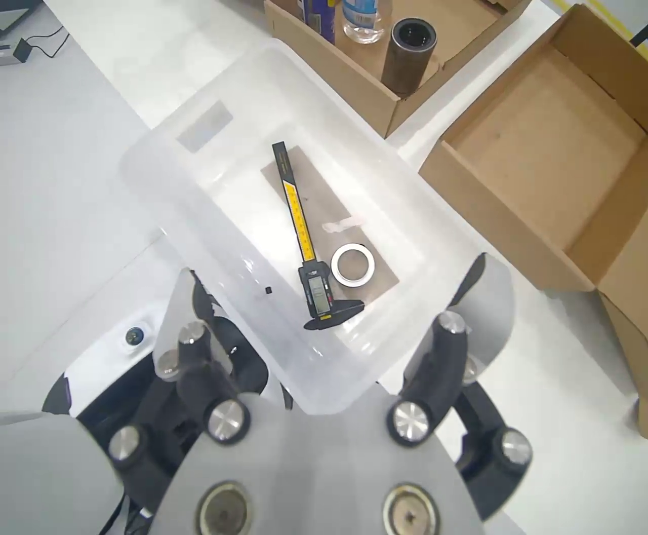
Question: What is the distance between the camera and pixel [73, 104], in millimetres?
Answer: about 1145 millimetres

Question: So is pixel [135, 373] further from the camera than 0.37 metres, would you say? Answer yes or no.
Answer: yes

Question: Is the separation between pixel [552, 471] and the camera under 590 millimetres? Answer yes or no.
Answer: yes

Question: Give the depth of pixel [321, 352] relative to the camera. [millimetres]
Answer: about 283 millimetres

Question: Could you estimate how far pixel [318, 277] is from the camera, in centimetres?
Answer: about 27.7 centimetres

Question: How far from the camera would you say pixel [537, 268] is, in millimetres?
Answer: about 258 millimetres

